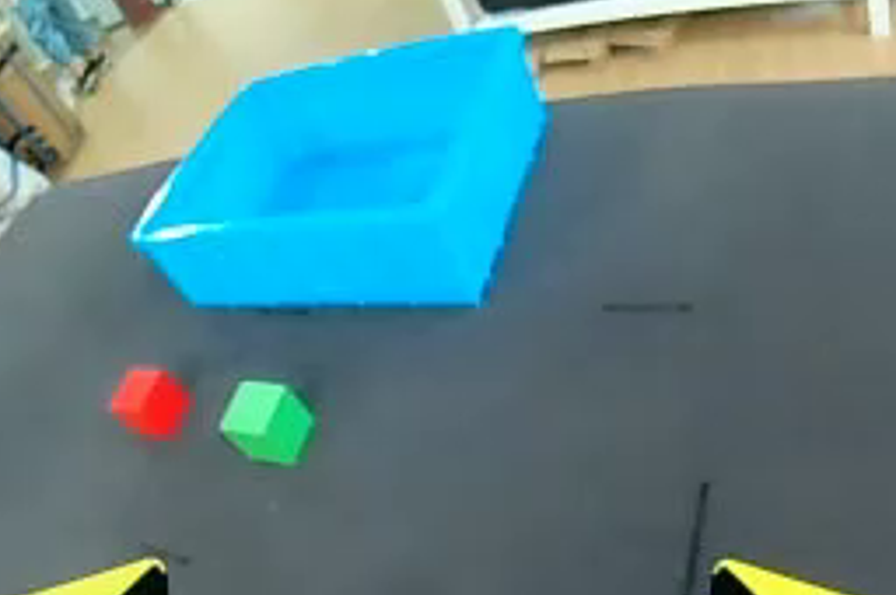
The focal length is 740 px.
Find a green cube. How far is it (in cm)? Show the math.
Pixel: (267, 421)
Opposite edges: (226, 408), (313, 436)
Size in the image = sqrt((313 - 226)^2 + (436 - 408)^2) = 91 px
True size ≈ 4.7 cm
Depth = focal length * true size / size in the image = 740 * 4.7 / 91 = 38.2 cm
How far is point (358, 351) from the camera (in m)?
0.401
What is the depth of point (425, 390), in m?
0.365
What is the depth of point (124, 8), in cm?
374.4
